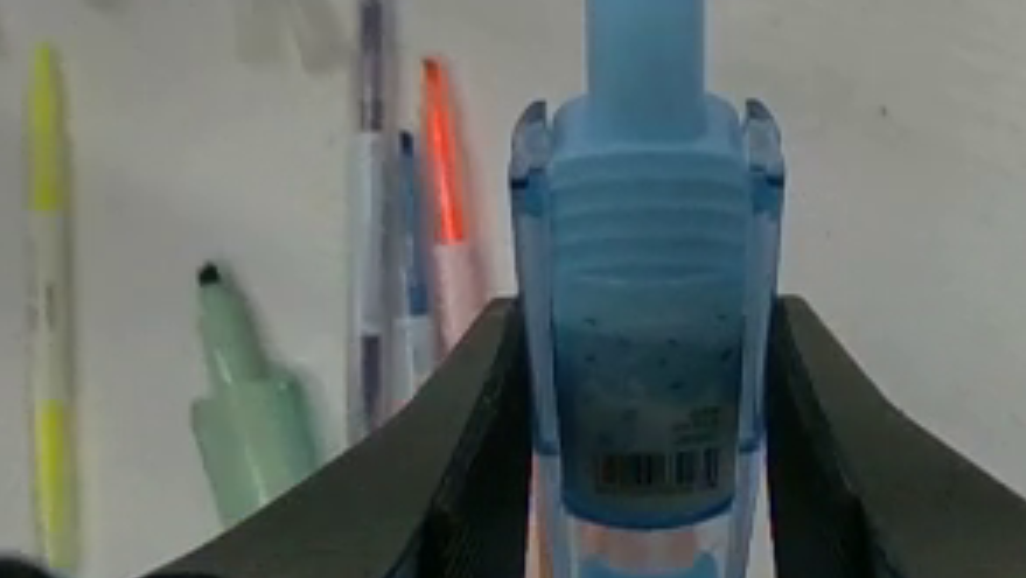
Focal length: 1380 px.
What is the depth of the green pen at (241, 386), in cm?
33.8
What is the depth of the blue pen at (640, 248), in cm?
13.3
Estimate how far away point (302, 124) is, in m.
0.344
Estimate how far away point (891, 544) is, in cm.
8.6
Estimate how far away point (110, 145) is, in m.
0.357
